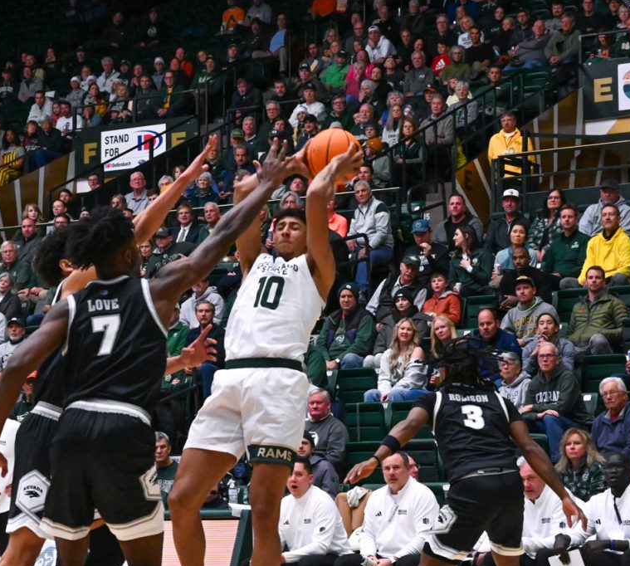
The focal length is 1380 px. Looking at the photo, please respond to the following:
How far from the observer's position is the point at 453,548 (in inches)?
297

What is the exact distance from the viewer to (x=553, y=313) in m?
12.8

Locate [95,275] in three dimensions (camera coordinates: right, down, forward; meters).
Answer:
(-1.12, -0.04, 6.96)

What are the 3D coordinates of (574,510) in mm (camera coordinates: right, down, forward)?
(1498, 1315, 7966)

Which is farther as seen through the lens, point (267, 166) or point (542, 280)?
point (542, 280)

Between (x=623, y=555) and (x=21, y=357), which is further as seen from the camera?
(x=623, y=555)

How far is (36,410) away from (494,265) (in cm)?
872

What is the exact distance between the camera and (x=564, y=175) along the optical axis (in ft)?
57.4

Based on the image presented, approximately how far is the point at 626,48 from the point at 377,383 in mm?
6467

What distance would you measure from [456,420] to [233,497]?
487 cm

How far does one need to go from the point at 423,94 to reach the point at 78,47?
1014 centimetres

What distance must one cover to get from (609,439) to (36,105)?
15.2 meters

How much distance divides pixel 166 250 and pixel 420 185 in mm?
3135

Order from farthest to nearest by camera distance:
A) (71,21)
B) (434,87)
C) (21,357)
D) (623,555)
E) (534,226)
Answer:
(71,21), (434,87), (534,226), (623,555), (21,357)

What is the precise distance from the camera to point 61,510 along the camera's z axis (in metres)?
5.47

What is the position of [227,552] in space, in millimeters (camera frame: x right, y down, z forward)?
(-698, 2138, 10848)

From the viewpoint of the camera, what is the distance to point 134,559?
5.59 m

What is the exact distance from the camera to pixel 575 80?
1752cm

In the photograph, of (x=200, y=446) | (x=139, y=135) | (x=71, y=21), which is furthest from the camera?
(x=71, y=21)

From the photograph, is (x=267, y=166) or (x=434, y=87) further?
(x=434, y=87)

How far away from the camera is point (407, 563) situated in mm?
10451

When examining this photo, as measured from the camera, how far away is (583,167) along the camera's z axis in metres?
17.5

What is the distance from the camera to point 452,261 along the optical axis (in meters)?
14.7
